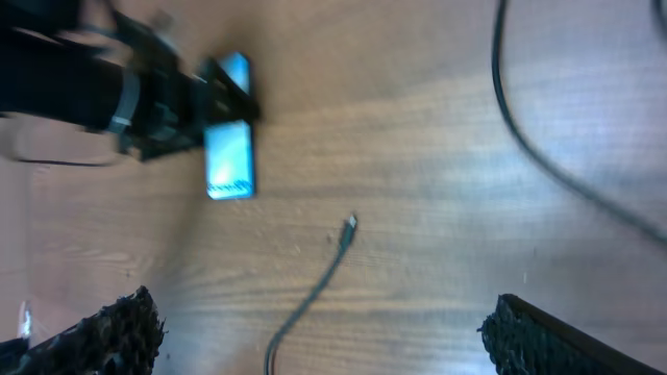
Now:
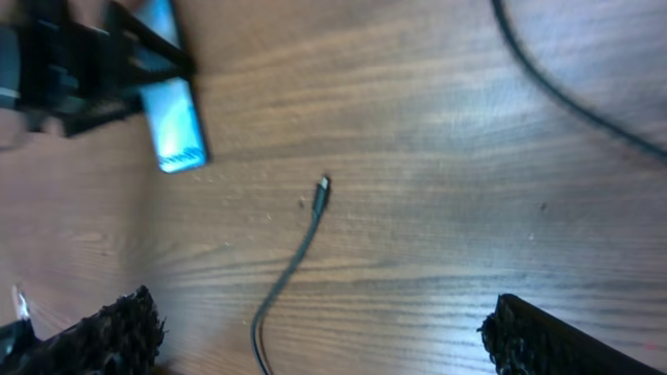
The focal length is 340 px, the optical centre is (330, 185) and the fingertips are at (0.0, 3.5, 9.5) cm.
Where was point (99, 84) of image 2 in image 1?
[191, 120]
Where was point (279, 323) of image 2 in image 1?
[293, 350]
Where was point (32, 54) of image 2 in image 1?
[145, 94]
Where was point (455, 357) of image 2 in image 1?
out of view
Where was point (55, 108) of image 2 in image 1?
[150, 136]
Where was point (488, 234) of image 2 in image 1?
[489, 275]
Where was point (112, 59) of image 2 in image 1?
[203, 102]
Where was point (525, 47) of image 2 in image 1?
[522, 130]
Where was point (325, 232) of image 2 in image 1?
[347, 265]
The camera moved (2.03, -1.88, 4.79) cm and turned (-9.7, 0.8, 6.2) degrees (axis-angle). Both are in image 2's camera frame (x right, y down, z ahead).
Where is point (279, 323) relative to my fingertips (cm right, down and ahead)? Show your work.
In image 1: (293, 350)
Lens distortion: small
With the camera's turn undone = (293, 350) rotated by (9.7, -0.8, -6.2) degrees = (305, 287)
Disparity in y = 287 - 323 = -36 px
Pixels from centre = 287 - 185 = 102 px
Depth = (focal length * move down - pixels from centre * move ahead) / disparity = (340 * (-1.88) - 102 * 4.79) / (-36) = (-639.2 - 488.58) / (-36) = -1127.78 / (-36) = 31.3 cm
Right of the camera = (x - centre x) * depth / focal length = (279 - 330) * 31.3 / 340 = -4.7 cm
Down from the camera = (y - centre y) * depth / focal length = (323 - 185) * 31.3 / 340 = 12.7 cm
Offset = (right, down, depth) - fingertips = (-4.7, 12.7, 31.3) - (0.0, 3.5, 9.5) = (-4.7, 9.2, 21.8) cm
Between the fingers? no
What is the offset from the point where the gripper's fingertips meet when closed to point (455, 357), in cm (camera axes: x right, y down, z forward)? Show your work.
In image 1: out of view, so can't triangulate
Depth by eye ≈ 22.6 cm
Right of the camera ≈ 8.4 cm
Down from the camera ≈ 11.6 cm
Offset = (right, down, depth) - fingertips = (8.4, 11.6, 22.6) - (0.0, 3.5, 9.5) = (8.4, 8.1, 13.1) cm
Between the fingers? no
